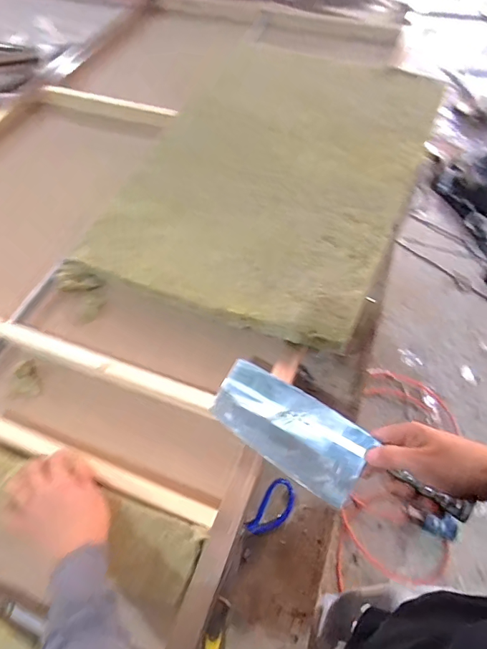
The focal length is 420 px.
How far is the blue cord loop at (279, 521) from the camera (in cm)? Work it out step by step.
Edge pixels: (289, 481), (255, 535)
Physical size ≈ 10.6 cm
Size in pixels = √((289 − 255)² + (535 − 481)²) = 64 px
Distance from the camera = focal length × physical size ÷ size in pixels = 420 × 10.6 ÷ 64 = 69.6 cm
